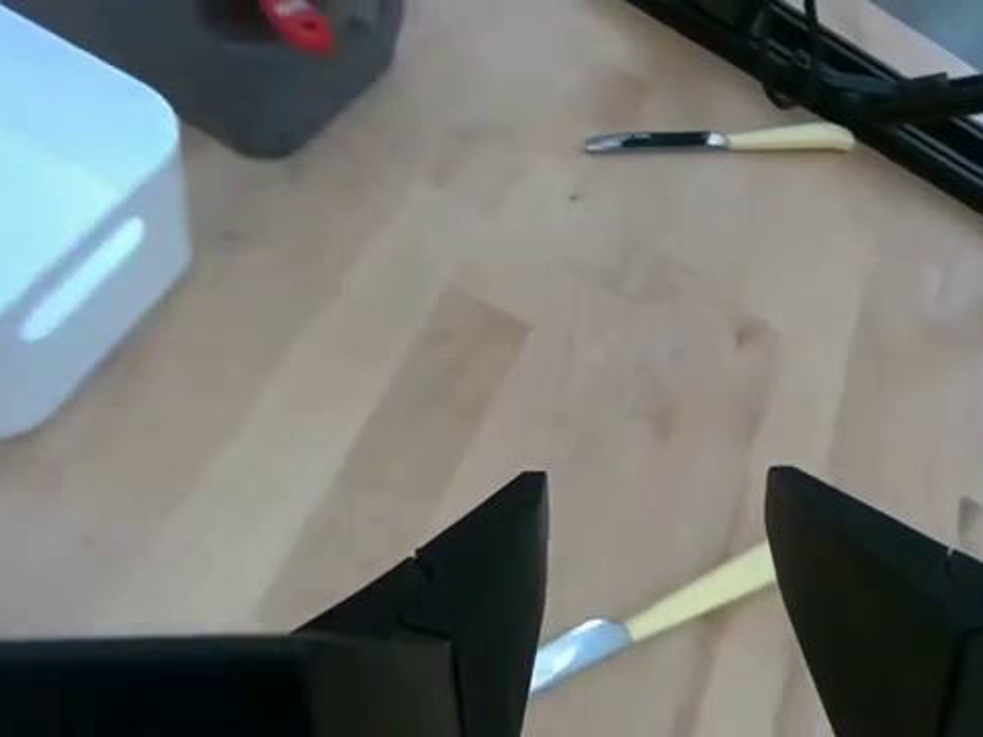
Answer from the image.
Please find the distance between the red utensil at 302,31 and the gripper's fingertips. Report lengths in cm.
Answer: 24.1
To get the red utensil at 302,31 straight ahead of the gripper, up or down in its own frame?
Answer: up
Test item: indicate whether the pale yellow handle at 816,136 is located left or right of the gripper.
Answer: right
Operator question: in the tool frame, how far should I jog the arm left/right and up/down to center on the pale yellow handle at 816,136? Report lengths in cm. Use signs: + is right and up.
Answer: (14.7, 5.5)
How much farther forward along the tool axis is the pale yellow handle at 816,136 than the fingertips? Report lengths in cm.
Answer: 40.0
